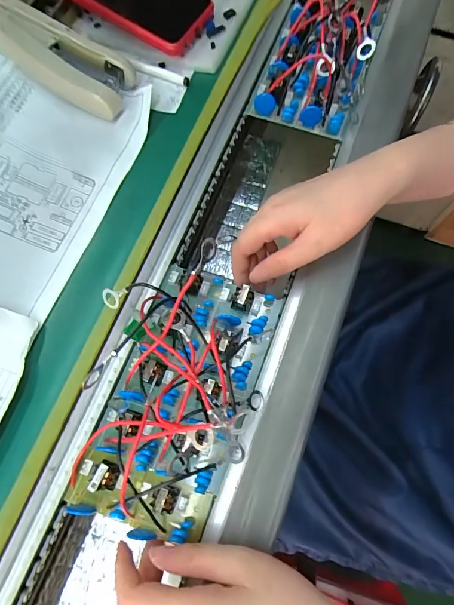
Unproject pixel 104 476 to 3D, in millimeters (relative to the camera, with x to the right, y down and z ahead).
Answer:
(-84, 120, 227)

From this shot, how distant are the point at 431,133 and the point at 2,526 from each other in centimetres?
41.8

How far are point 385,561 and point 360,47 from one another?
499 mm

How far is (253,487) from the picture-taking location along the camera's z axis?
0.227m

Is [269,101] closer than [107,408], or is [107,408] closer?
[107,408]

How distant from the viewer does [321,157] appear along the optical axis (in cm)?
48.1

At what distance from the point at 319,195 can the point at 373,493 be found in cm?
29.0

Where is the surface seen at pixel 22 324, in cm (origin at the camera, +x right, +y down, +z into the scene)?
(-15.8, 1.8, 26.9)

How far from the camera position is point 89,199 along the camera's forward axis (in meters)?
0.319

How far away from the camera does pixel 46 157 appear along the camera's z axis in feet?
1.074

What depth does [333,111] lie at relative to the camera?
0.364 meters

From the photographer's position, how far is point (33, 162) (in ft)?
1.066

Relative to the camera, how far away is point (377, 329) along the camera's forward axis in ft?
1.398

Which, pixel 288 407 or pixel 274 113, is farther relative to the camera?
pixel 274 113

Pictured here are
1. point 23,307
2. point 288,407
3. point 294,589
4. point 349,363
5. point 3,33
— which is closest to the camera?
point 294,589

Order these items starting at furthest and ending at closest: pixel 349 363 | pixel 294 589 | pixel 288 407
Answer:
pixel 349 363, pixel 288 407, pixel 294 589

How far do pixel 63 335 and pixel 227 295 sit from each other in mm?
135

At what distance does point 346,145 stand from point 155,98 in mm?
190

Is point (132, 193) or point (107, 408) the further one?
point (132, 193)

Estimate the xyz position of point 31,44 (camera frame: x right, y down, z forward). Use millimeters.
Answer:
(-164, -213, 316)

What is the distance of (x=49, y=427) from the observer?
237 mm

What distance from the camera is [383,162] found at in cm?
25.5

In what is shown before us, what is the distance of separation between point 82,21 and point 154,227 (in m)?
0.249
